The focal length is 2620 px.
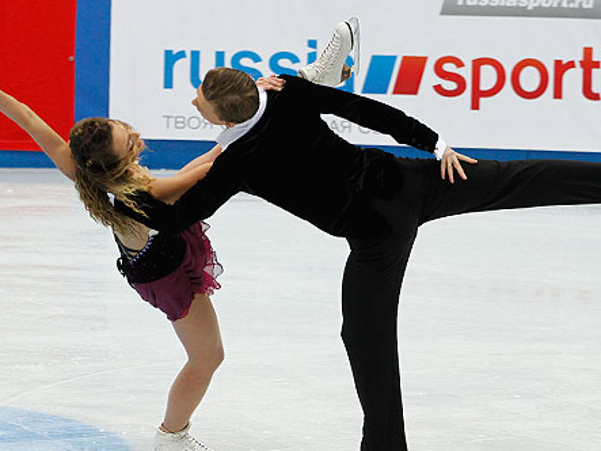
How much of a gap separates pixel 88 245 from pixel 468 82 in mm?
11441

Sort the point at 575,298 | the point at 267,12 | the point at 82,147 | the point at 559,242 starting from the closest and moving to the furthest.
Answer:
the point at 82,147
the point at 575,298
the point at 559,242
the point at 267,12

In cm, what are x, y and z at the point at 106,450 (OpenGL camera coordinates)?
(-69, -80, -932)

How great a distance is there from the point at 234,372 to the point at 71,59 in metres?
20.1

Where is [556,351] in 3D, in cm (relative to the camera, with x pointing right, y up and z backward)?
(127, -62, -1291)

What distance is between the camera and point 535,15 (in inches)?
1187

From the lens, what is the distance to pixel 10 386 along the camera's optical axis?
11.1 m

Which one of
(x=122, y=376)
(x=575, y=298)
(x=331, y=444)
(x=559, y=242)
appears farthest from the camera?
(x=559, y=242)

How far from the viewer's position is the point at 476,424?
10.2m

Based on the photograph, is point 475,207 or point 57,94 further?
point 57,94

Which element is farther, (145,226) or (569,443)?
(569,443)

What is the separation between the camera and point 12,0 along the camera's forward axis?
31103 millimetres

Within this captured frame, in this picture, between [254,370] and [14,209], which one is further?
[14,209]

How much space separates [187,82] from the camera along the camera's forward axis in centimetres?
3059

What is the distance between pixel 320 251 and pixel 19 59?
41.3ft

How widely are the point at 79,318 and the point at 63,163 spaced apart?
5.87m

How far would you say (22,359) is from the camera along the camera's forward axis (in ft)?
39.8

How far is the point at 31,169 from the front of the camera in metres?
31.8

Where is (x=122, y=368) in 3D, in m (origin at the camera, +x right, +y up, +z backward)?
(-0.81, -0.65, -11.87)

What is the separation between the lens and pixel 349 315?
832cm

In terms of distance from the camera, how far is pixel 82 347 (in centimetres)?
1269

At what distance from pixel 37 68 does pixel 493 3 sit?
556 cm

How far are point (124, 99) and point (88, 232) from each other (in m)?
10.2
